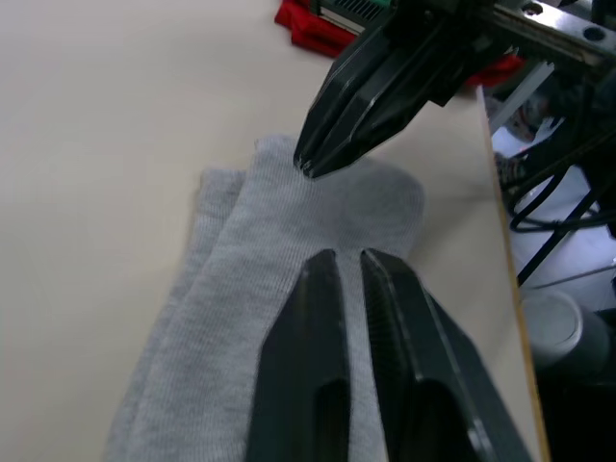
How far is the surface at (469, 206) located from the surface at (500, 359), in millimeters? No need to be exact.
87
Tell me the distance from the viewpoint to the surface at (211, 377). I need it in millimeters. No need to be exact.
123
Please report the distance between the lens and the surface at (284, 170). I need it in millimeters. No need to be exact.
180
